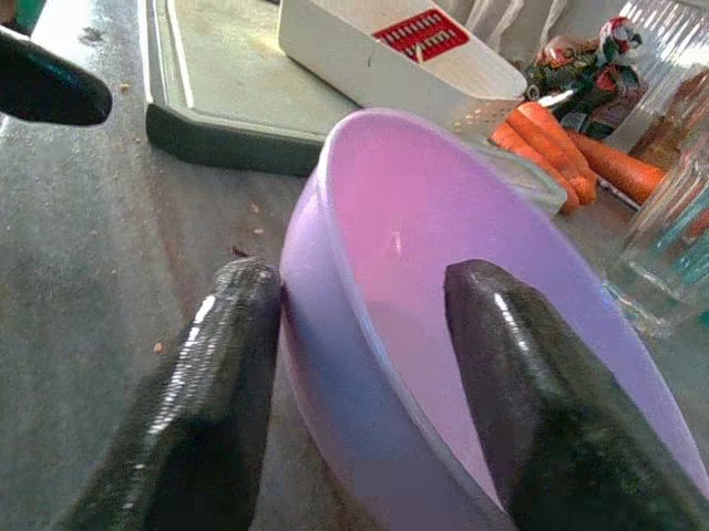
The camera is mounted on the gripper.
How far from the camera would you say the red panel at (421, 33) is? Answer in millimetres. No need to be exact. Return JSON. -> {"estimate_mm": 361}
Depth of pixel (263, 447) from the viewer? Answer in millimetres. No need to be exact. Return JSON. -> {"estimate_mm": 76}
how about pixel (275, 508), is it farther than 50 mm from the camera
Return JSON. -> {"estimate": true}
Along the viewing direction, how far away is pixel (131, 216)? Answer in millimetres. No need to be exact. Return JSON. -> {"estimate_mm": 186}
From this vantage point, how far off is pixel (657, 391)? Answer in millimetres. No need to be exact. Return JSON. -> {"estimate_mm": 164}
